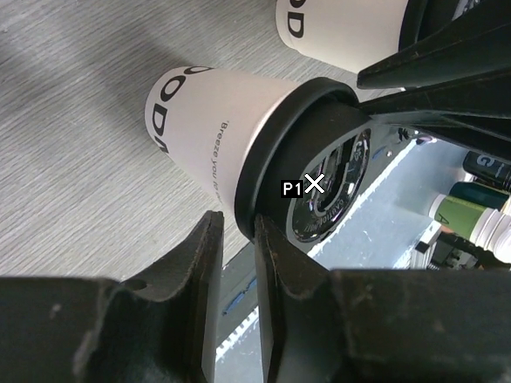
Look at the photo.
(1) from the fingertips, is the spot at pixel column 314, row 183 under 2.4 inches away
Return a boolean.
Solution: True
